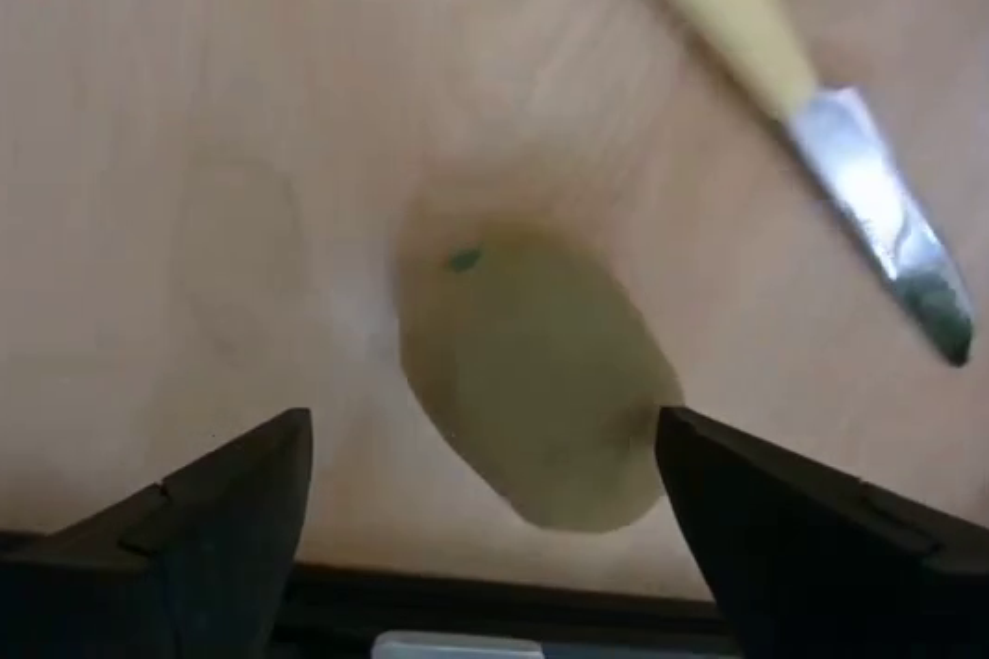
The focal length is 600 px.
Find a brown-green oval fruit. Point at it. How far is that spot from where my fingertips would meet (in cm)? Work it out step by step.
Where the fingertips would meet: at (483, 433), depth: about 10.9 cm
Brown-green oval fruit: at (543, 371), depth: about 11.3 cm
Forward = object depth - fingertip depth = 11.3 - 10.9 = 0.4 cm
Right of the fingertips: about 1.2 cm
Down from the fingertips: about -1.1 cm
Total distance = sqrt(forward^2 + right^2 + down^2) = sqrt(0.4^2 + 1.2^2 + (-1.1)^2) = 1.7 cm
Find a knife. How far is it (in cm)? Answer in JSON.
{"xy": [839, 130], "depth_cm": 13.5}
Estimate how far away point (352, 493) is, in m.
0.16
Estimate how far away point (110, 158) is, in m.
0.12
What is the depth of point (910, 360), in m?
0.17
